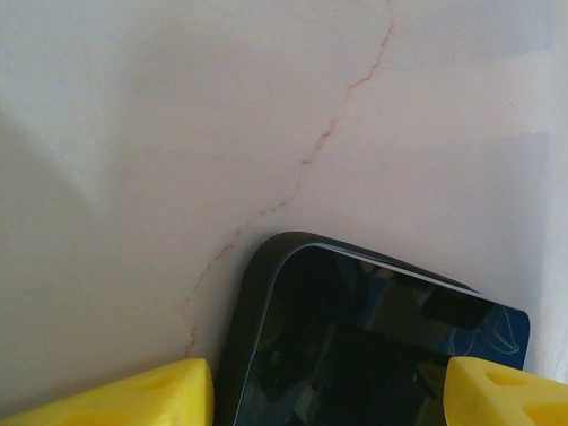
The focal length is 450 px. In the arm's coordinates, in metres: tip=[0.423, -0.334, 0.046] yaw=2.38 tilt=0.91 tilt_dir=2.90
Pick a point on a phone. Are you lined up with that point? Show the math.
Phone: pixel (347, 333)
Spot straight below the gripper: (292, 367)
Error right in the picture ≈ 0.017 m
Error up in the picture ≈ 0.004 m
Picture right, in the arm's axes = (cos(yaw), sin(yaw)) = (cos(2.38), sin(2.38)) = (-0.724, 0.690)
Picture up, in the arm's axes = (-sin(yaw), cos(yaw)) = (-0.690, -0.724)
Move = error right × picture right + error up × picture up = 0.017 × (-0.724, 0.690) + 0.004 × (-0.690, -0.724) = (-0.015, 0.009) m
Goal = tip + move = (0.423, -0.334) + (-0.015, 0.009) = (0.408, -0.325) m
Distance to move = √((-0.015)² + 0.009²) = 0.017 m
Lined up (within 0.02 m)? 0.017 < 0.02, so yes
